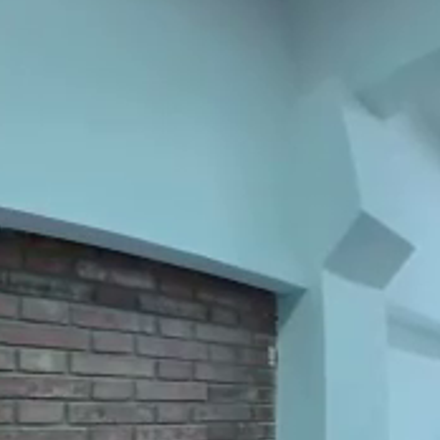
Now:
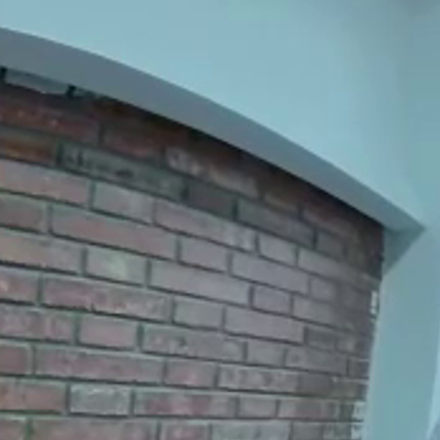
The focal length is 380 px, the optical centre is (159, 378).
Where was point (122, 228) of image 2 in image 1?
[45, 331]
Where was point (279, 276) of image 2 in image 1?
[180, 349]
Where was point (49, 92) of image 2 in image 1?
out of view
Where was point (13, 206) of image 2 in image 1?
out of view
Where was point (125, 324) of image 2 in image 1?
[54, 405]
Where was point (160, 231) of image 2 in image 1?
[76, 328]
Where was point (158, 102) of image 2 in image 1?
[63, 232]
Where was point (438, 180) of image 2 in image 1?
[313, 248]
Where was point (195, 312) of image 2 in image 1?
[110, 388]
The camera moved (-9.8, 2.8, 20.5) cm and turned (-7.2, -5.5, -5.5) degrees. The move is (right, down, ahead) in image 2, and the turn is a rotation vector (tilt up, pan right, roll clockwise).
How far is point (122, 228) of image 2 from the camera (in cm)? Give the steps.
Match in image 1: (45, 331)
Lens distortion: too large to triangulate
Estimated depth: about 64.4 cm
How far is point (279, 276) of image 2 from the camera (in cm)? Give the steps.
Match in image 1: (180, 349)
Lens distortion: too large to triangulate
Estimated depth: about 81.7 cm
